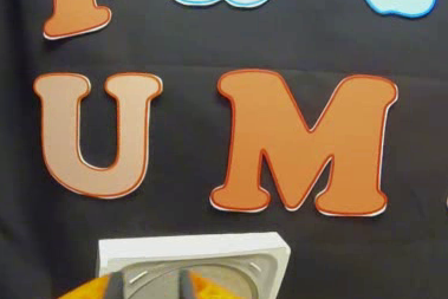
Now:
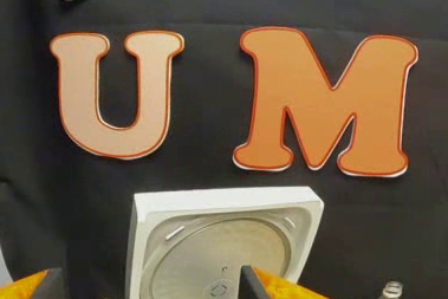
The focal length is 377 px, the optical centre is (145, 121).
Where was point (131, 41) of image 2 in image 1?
[112, 83]
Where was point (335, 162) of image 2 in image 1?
[312, 203]
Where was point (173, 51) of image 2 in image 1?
[152, 93]
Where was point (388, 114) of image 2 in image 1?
[366, 154]
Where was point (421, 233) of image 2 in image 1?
[401, 269]
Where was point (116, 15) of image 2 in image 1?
[98, 56]
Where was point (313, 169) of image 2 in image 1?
[290, 210]
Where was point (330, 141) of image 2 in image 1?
[307, 182]
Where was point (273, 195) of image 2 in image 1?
[238, 242]
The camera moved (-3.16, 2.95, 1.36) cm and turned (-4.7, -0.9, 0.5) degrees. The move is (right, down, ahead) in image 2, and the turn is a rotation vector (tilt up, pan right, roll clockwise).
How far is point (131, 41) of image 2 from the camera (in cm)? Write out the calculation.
In image 1: (112, 83)
Lens distortion: too large to triangulate
Depth ≈ 78.2 cm
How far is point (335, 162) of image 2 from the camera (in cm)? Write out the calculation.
In image 1: (312, 203)
Lens distortion: too large to triangulate
Depth ≈ 66.8 cm
